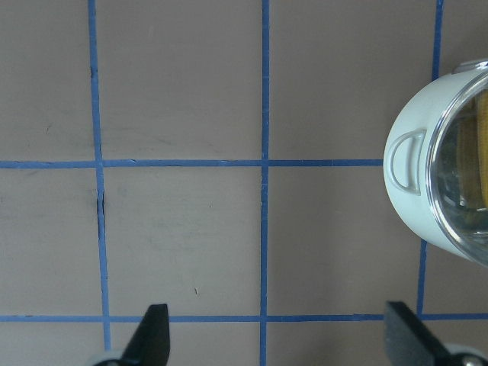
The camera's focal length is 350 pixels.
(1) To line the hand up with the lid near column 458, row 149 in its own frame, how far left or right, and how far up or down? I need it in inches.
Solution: right: 11.1, up: 2.8
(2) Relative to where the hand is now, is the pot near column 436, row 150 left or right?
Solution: right
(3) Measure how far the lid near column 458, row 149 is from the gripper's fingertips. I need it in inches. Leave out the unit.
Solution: 17.4
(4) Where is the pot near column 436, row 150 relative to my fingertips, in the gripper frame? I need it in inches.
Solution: right: 7.6, up: 2.8, forward: 9.0
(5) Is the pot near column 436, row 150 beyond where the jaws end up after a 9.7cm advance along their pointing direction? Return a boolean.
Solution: True
